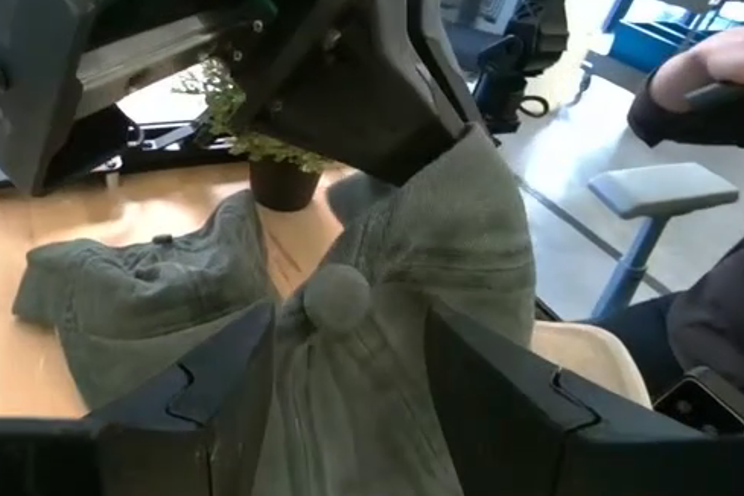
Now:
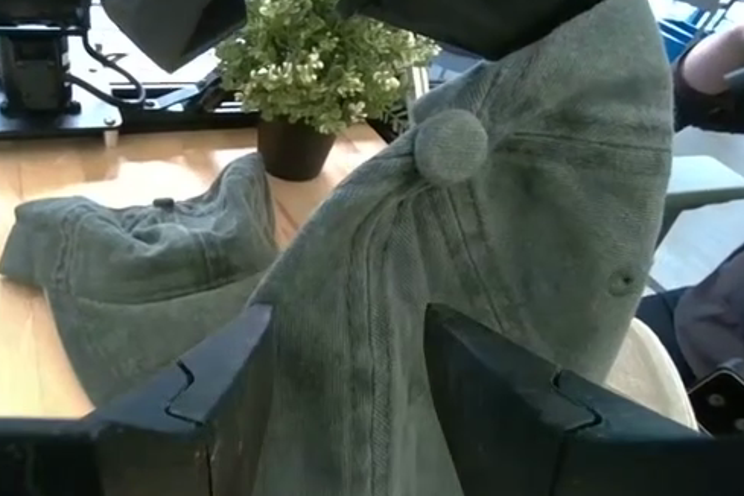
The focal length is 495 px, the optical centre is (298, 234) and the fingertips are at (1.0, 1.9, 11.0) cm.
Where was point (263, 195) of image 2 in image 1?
[255, 229]
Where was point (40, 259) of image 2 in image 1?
[50, 300]
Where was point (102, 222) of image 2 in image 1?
[106, 265]
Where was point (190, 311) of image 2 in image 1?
[189, 342]
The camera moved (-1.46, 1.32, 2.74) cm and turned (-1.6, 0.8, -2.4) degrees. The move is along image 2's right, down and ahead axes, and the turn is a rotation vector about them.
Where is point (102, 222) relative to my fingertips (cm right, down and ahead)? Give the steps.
In image 1: (106, 265)
Lens distortion: small
With the camera's turn undone = (106, 265) rotated by (1.6, -0.8, 2.4) degrees = (97, 243)
Parallax in y = 243 − 222 = 21 px
Pixels from centre = 243 − 234 = 9 px
Depth = (focal length × move down − pixels from centre × move ahead) / parallax = (495 × 1.32 − 9 × 2.74) / 21 = (653.4 − 24.66) / 21 = 628.74 / 21 = 29.9 cm
Right of the camera = (x − centre x) × depth / focal length = (102 − 298) × 29.9 / 495 = -11.8 cm
Down from the camera = (y − centre y) × depth / focal length = (222 − 234) × 29.9 / 495 = -0.7 cm
From the fingertips = (right, down, depth) − fingertips = (-11.8, -0.7, 29.9) − (1.0, 1.9, 11.0) = (-12.8, -2.6, 18.9) cm
Between the fingers? no
